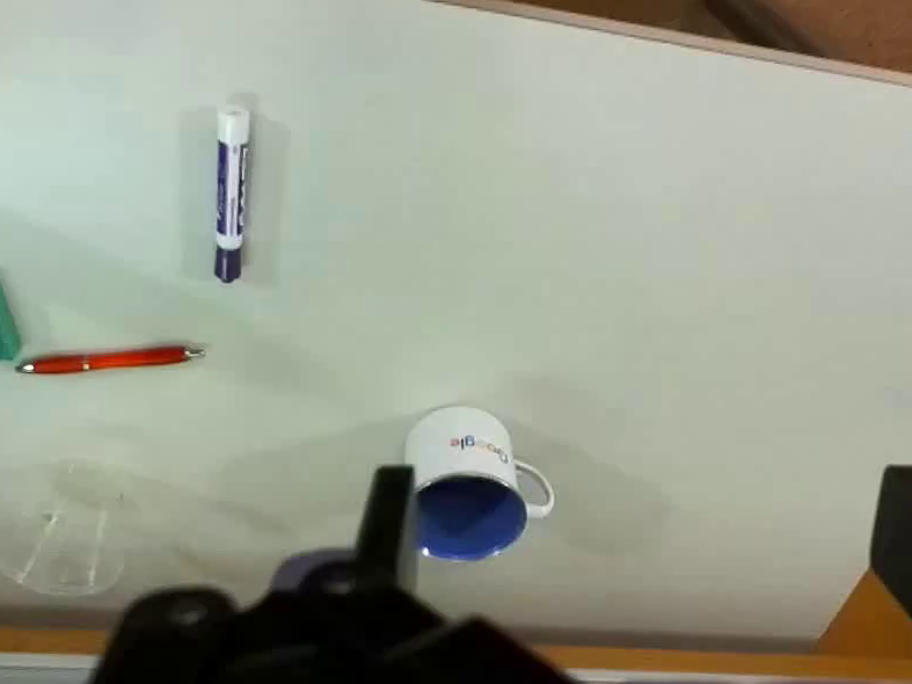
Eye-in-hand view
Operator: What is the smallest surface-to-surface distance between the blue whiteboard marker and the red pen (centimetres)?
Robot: 7
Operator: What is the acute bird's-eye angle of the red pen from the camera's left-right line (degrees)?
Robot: 2
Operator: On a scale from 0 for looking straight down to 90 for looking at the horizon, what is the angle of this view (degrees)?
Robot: 35
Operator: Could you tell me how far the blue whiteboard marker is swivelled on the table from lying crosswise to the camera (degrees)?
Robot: 78
